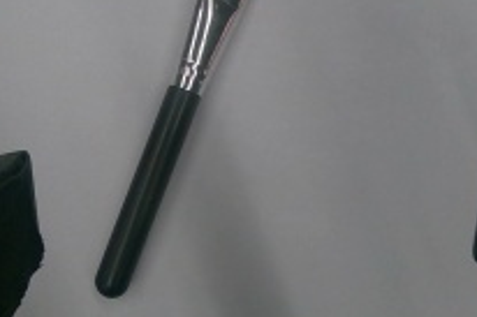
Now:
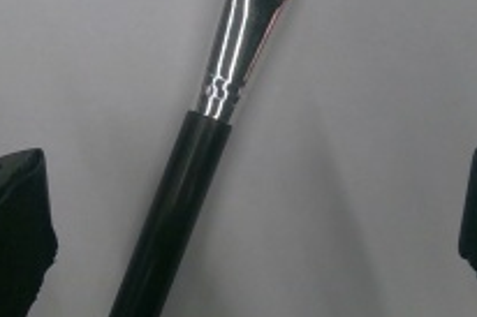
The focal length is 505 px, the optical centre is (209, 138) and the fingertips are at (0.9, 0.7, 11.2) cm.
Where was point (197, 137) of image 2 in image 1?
[174, 104]
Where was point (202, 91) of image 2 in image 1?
[178, 71]
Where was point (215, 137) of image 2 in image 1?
[187, 105]
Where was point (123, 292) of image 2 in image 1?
[124, 210]
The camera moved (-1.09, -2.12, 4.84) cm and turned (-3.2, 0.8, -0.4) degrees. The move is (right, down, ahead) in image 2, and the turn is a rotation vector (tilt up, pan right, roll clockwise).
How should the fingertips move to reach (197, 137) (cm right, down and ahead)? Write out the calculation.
In image 1: (174, 104)
Lens distortion: small
Without the rotation = (174, 104) rotated by (3.2, -0.8, 0.4) degrees = (167, 75)
Shift in y = 75 - 137 = -62 px
Pixels from centre = 75 - 138 = -63 px
Depth = (focal length × move down - pixels from centre × move ahead) / shift = (505 × (-2.12) - (-63) × 4.84) / (-62) = (-1070.6 - (-304.92)) / (-62) = -765.68 / (-62) = 12.3 cm
Right of the camera = (x - centre x) × depth / focal length = (197 - 209) × 12.3 / 505 = -0.3 cm
Down from the camera = (y - centre y) × depth / focal length = (137 - 138) × 12.3 / 505 = 0.0 cm
Offset = (right, down, depth) - fingertips = (-0.3, 0.0, 12.3) - (0.9, 0.7, 11.2) = (-1.2, -0.7, 1.1) cm
Is that point where the fingertips would close? maybe
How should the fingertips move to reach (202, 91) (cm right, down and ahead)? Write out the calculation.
In image 1: (178, 71)
Lens distortion: small
Without the rotation = (178, 71) rotated by (3.2, -0.8, 0.4) degrees = (171, 42)
Shift in y = 42 - 91 = -49 px
Pixels from centre = 42 - 138 = -96 px
Depth = (focal length × move down - pixels from centre × move ahead) / shift = (505 × (-2.12) - (-96) × 4.84) / (-49) = (-1070.6 - (-464.64)) / (-49) = -605.96 / (-49) = 12.4 cm
Right of the camera = (x - centre x) × depth / focal length = (202 - 209) × 12.4 / 505 = -0.2 cm
Down from the camera = (y - centre y) × depth / focal length = (91 - 138) × 12.4 / 505 = -1.2 cm
Offset = (right, down, depth) - fingertips = (-0.2, -1.2, 12.4) - (0.9, 0.7, 11.2) = (-1.1, -1.9, 1.2) cm
Is that point where the fingertips would close? no
